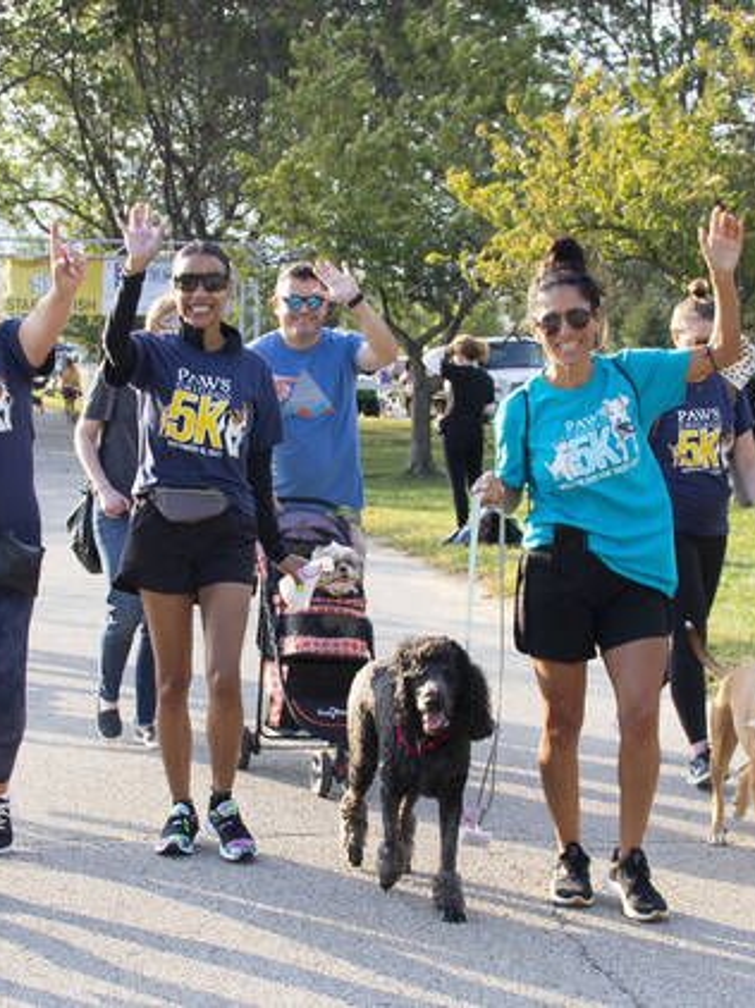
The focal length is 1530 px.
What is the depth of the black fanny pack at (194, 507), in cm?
530.9
